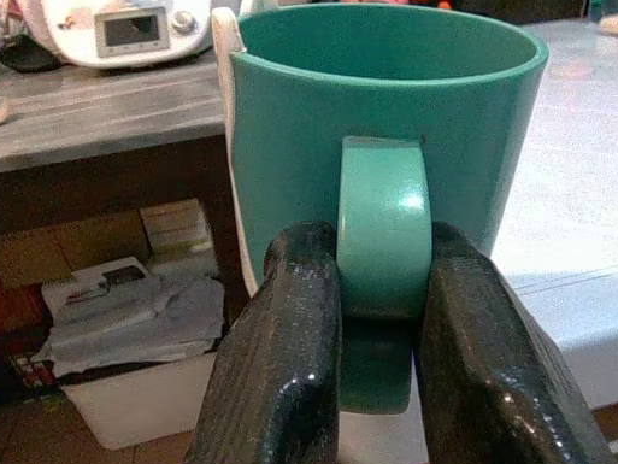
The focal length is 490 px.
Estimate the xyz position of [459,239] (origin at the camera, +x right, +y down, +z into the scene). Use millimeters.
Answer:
(26, 1, 82)

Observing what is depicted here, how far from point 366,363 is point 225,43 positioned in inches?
2.92

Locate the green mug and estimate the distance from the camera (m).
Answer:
[386,160], 0.088 m

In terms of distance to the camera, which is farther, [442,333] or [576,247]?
[576,247]

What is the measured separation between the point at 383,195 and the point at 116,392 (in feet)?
3.384

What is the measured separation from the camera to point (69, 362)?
936mm

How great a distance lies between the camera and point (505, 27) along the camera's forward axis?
137mm

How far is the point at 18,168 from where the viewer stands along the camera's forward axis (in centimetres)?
51.4

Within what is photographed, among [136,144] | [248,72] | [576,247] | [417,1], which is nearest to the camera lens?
[248,72]

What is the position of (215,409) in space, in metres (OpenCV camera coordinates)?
(-0.011, 0.021, 0.059)

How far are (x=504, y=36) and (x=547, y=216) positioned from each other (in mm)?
159

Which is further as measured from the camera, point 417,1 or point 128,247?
point 128,247

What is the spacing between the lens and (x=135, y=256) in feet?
3.659

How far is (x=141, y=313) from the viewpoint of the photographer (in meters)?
0.990

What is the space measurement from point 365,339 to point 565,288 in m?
0.167

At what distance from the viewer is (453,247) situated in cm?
7.9

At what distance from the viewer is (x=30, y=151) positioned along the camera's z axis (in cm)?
51.0

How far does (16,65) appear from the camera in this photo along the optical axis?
3.233 feet
